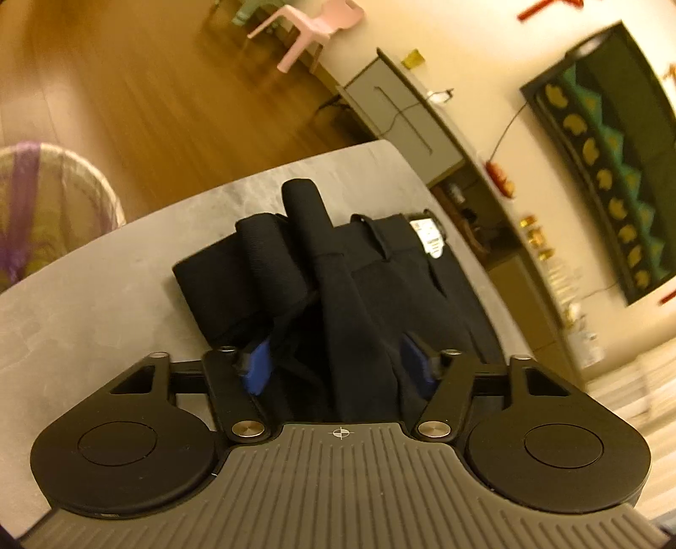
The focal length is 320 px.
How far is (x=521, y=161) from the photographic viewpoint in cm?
145.4

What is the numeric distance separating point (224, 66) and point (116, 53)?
1.668ft

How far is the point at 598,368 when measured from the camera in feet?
5.232

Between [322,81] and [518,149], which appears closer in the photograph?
[518,149]

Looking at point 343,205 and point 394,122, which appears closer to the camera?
point 343,205

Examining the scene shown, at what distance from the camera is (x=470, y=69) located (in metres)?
1.354

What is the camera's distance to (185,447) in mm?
50

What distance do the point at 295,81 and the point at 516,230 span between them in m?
1.378

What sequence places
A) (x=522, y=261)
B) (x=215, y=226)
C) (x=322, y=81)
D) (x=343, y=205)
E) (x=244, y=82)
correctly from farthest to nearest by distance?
(x=322, y=81) → (x=522, y=261) → (x=244, y=82) → (x=343, y=205) → (x=215, y=226)

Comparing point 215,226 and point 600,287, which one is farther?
point 600,287

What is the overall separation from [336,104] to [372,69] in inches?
13.32

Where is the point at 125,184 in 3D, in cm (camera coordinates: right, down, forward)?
(-52.8, -18.9, 60.0)

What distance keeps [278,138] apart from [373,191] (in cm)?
92.2

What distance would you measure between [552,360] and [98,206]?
6.480ft

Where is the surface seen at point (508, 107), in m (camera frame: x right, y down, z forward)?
(0.864, -0.831, 1.358)

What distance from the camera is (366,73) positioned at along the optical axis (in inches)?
50.72

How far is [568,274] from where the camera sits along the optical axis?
4.777ft

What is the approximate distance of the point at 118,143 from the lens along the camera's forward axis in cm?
61.6

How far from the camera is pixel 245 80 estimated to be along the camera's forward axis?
1.154 meters

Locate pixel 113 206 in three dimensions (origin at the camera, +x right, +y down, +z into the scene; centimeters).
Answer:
(-26.5, -6.5, 28.2)

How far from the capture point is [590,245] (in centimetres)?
143.0

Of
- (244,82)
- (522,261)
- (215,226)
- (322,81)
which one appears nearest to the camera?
(215,226)

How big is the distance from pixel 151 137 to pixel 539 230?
185.8cm
